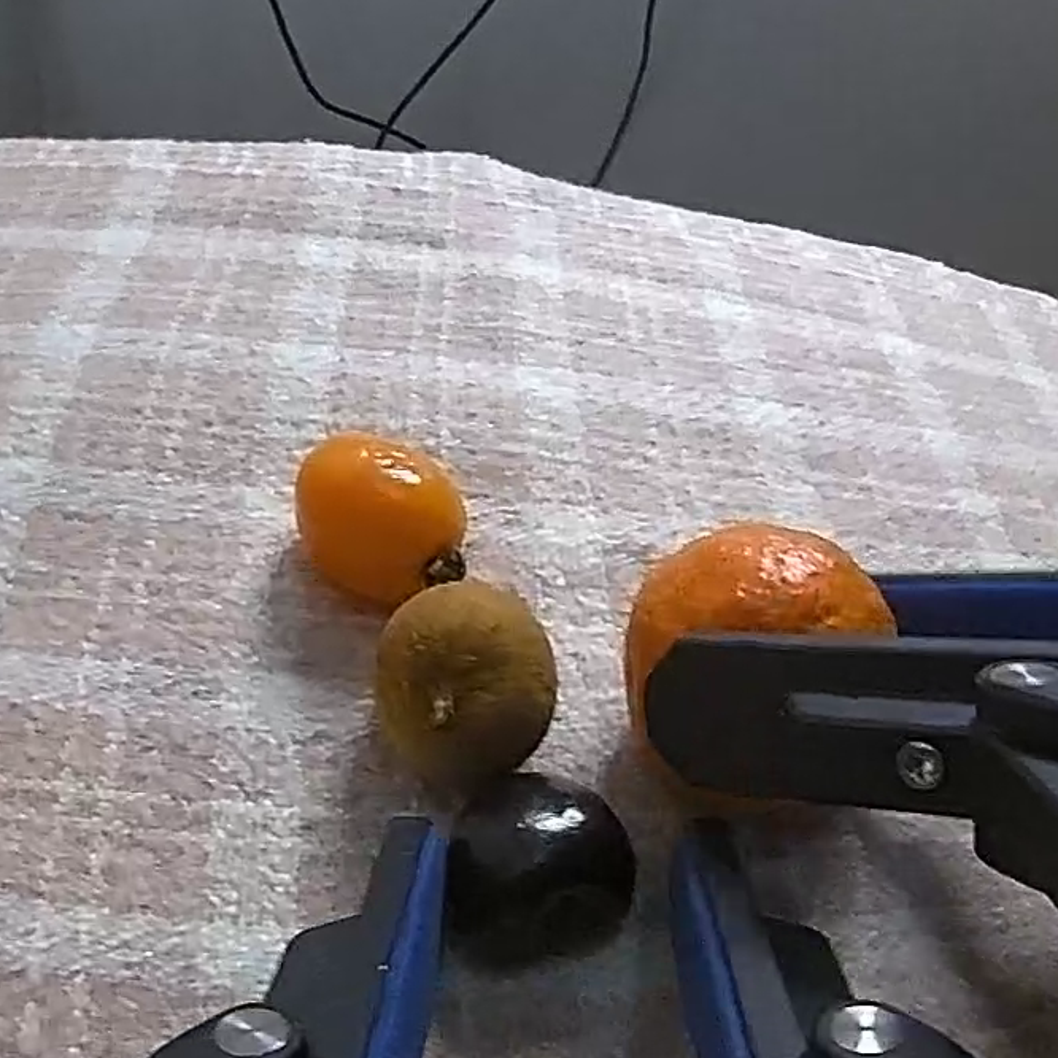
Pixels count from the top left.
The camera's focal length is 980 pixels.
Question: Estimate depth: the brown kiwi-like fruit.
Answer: Approx. 0.124m.

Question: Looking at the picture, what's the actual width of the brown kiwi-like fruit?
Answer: Approx. 0.024m.

